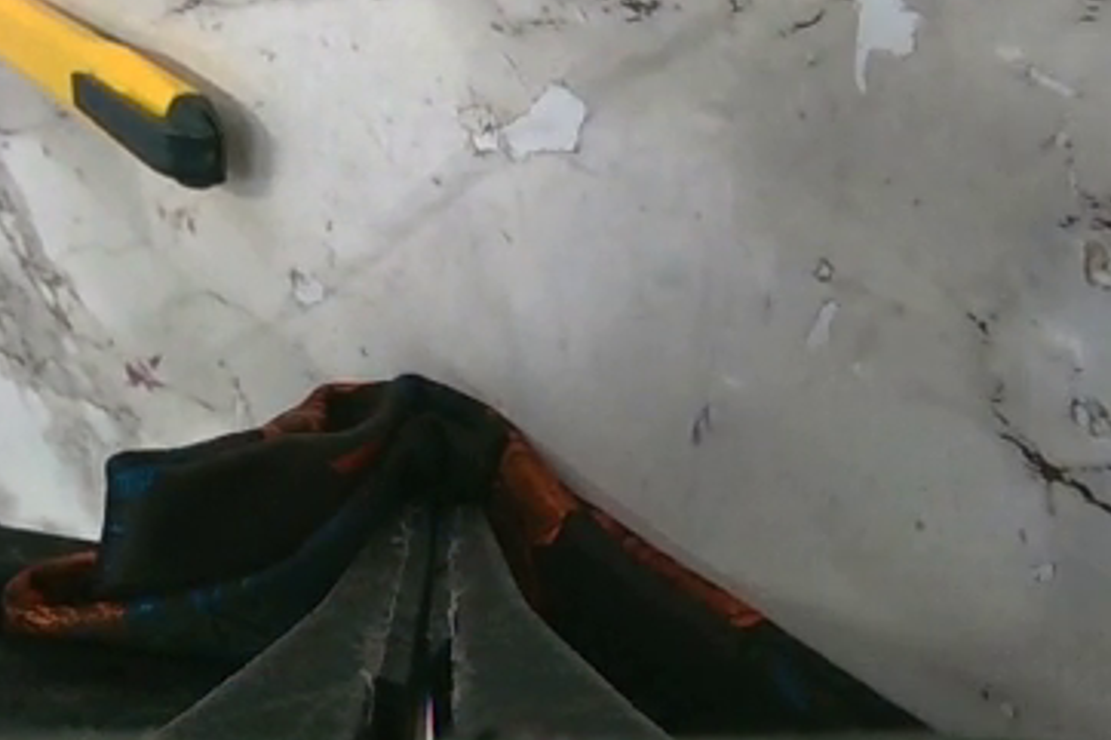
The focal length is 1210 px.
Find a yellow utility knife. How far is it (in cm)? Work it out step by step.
Position in the image: (93, 75)
Endpoints: (74, 105), (119, 43)
Size in pixels = √((119 - 74)² + (105 - 43)²) = 77 px
Physical size ≈ 1.2 cm
Depth = focal length × physical size / size in pixels = 1210 × 1.2 / 77 = 18.9 cm
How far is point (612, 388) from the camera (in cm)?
13.4
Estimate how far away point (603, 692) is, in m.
0.088
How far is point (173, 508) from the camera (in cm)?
11.1
